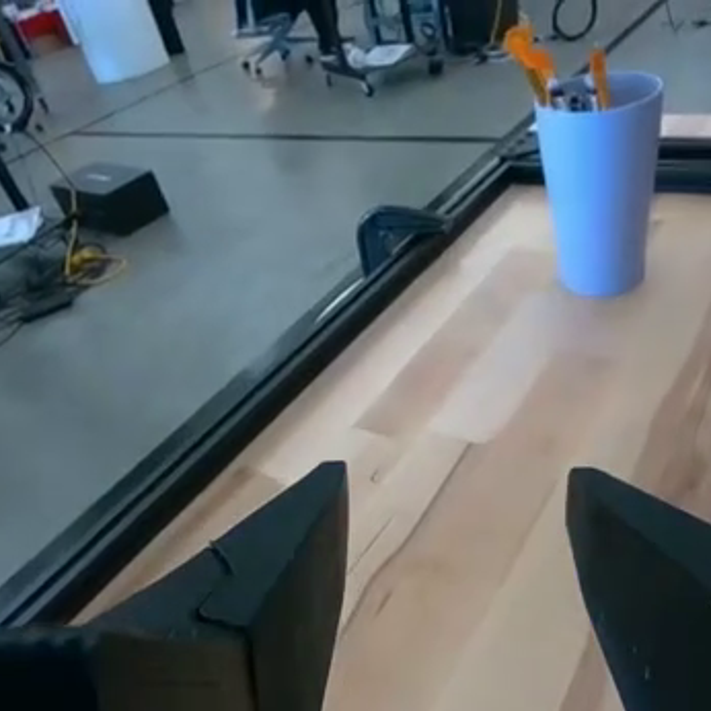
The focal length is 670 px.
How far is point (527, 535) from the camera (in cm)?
31.7
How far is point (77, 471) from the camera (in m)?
1.770
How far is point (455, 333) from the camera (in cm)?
45.9
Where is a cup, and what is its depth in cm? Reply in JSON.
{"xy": [594, 142], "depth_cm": 39.0}
